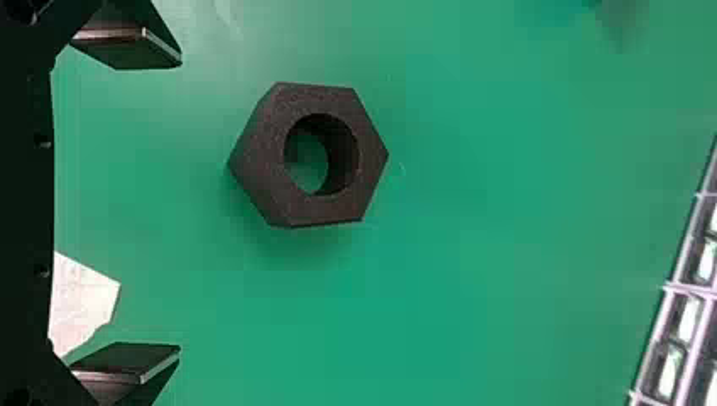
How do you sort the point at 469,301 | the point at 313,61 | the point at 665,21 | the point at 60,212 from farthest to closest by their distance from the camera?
the point at 665,21 > the point at 469,301 > the point at 313,61 > the point at 60,212

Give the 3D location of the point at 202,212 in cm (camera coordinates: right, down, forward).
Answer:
(-10.4, 0.4, 24.0)

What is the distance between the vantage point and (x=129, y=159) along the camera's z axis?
0.724ft

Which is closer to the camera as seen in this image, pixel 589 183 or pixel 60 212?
pixel 60 212

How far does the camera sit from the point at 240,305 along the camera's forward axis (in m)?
0.25

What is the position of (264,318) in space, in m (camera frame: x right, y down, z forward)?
(-0.068, 0.080, 0.260)

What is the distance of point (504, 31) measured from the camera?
0.37m

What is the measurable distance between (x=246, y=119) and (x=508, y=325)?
1.059 ft

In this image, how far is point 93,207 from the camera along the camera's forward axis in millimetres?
212

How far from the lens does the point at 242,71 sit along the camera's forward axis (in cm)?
25.2

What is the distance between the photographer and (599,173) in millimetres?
454

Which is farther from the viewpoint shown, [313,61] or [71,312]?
[313,61]

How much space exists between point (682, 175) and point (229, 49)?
669 millimetres

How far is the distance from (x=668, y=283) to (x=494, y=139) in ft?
1.32

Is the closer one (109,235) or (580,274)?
(109,235)

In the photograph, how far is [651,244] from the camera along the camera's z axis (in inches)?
20.42

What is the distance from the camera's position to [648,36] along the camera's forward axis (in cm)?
50.6

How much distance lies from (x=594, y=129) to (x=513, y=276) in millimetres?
224

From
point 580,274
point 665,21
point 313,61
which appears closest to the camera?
point 313,61

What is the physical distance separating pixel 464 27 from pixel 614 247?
1.144 feet

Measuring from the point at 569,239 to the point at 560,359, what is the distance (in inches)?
5.52

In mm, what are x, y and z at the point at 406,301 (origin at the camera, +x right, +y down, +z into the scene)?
(40, 83, 317)

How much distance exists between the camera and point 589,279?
447 millimetres
